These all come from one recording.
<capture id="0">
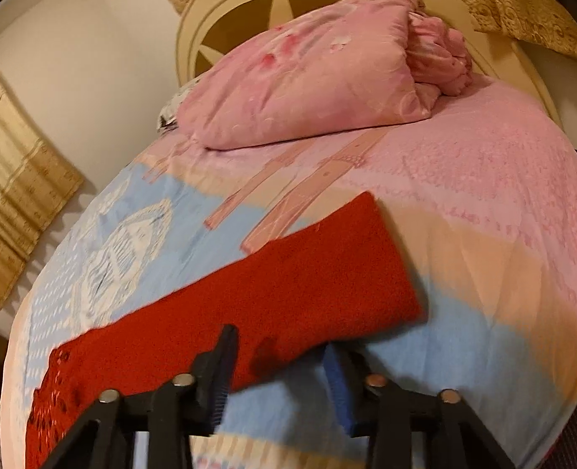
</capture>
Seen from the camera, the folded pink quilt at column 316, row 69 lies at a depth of 30.7 cm.
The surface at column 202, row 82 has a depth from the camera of 48.2 cm.
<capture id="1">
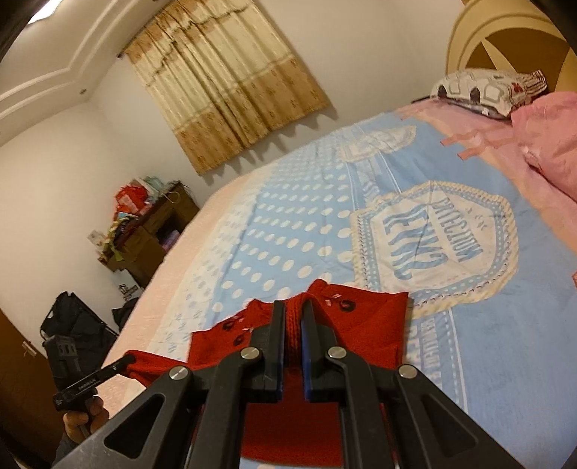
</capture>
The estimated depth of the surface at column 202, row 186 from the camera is 254.2 cm.
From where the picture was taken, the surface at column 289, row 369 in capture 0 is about 12.8 cm away.
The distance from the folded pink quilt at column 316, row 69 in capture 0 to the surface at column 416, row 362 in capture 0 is 36.0 cm.
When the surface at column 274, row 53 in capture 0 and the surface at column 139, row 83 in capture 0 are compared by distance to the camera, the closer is the surface at column 274, row 53 in capture 0.
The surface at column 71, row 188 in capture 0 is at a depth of 152.8 cm.
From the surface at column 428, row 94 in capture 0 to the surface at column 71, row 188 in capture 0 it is 232.8 cm.
